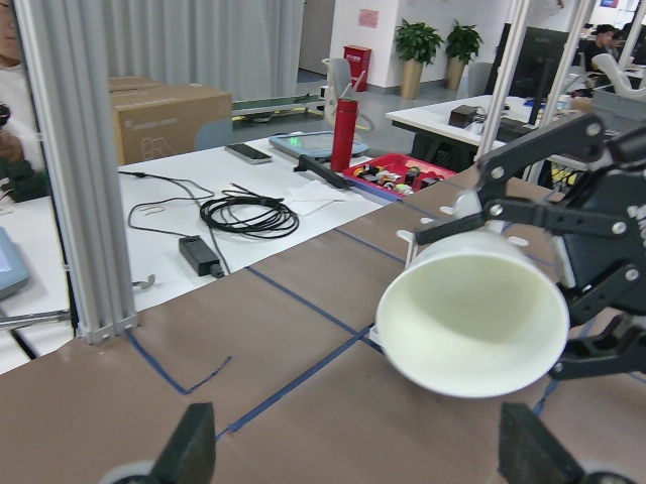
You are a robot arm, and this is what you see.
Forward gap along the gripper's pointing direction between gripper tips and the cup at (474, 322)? 0.147m
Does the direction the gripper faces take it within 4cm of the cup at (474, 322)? No
